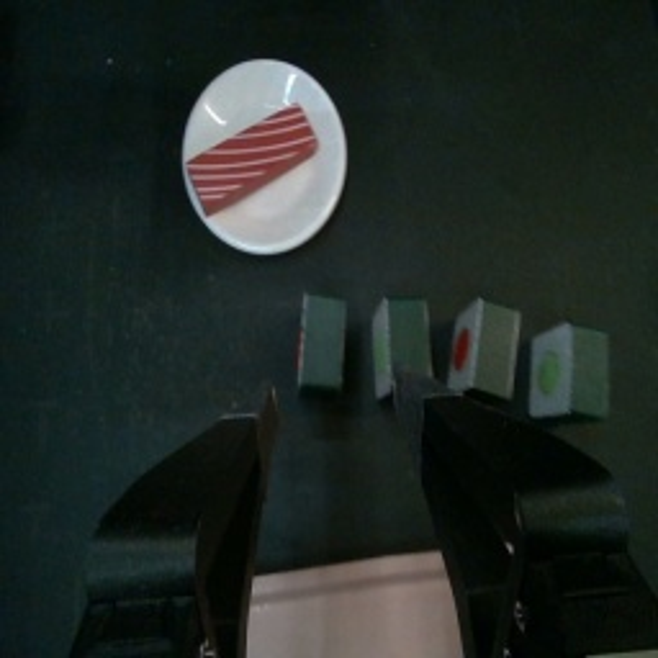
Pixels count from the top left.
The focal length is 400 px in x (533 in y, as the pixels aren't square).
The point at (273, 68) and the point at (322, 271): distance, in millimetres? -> 107 mm
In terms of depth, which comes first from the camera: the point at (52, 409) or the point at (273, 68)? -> the point at (52, 409)
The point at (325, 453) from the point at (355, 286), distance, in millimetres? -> 77 mm
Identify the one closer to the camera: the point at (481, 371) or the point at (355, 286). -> the point at (481, 371)
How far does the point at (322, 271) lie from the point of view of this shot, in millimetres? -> 248 mm
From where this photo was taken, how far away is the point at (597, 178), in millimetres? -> 272 mm
